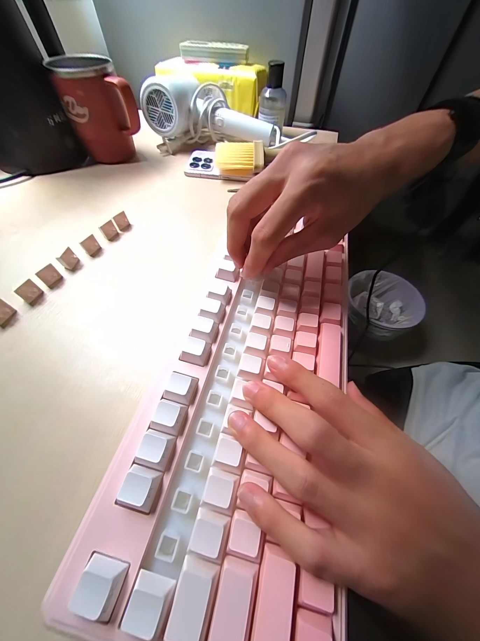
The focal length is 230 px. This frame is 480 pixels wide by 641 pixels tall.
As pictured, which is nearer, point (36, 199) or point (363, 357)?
point (36, 199)

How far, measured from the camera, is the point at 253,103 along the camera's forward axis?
1.430 feet

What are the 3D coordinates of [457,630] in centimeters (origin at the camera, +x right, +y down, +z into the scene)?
(9.9, 14.1, 10.4)

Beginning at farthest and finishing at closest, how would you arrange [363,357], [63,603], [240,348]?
[363,357] > [240,348] > [63,603]

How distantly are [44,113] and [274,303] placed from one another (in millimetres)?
437

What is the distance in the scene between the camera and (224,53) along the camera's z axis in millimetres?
410

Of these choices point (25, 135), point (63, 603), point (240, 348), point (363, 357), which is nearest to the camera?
point (63, 603)

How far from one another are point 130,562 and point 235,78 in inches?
24.63

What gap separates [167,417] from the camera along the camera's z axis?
13.9cm

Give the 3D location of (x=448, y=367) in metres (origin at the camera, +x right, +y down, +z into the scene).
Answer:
(0.346, 0.077, 0.381)

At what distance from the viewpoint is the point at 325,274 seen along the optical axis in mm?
224

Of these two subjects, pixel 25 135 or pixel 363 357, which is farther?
pixel 363 357

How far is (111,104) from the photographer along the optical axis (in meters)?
0.333

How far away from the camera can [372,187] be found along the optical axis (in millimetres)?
164

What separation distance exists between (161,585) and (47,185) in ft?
1.548

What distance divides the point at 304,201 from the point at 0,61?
1.456ft

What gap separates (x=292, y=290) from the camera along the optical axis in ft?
0.681

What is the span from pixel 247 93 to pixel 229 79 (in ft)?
0.122

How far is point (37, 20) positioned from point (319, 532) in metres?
0.679

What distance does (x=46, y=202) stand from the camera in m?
0.326

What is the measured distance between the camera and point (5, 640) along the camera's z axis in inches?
4.68

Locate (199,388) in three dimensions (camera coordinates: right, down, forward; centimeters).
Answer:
(-2.8, 4.7, 15.9)
